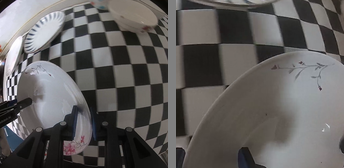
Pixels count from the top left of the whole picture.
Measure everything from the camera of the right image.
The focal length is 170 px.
The spot at (324, 126) is it farther from camera than the spot at (177, 135)? (Y/N)
=> Y.
The spot at (286, 107) is it farther from camera than the spot at (212, 51)? (Y/N)
=> N.
The spot at (312, 83) is it farther from camera than the spot at (311, 157)? (Y/N)
=> N.
Estimate how far from the lens the spot at (330, 91) is. Give it in cm.
=> 16.4
